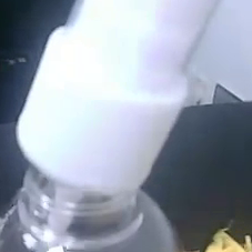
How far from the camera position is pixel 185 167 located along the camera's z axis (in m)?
0.344

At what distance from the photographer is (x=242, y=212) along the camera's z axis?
0.985 feet

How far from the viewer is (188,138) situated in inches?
15.07

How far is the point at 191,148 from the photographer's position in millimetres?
368

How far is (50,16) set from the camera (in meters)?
1.626

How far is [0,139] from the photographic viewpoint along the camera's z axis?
1.173ft
